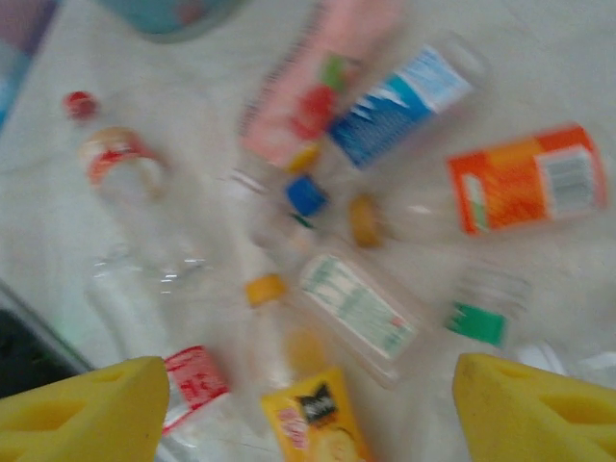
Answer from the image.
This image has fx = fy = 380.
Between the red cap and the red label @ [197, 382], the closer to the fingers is the red label.
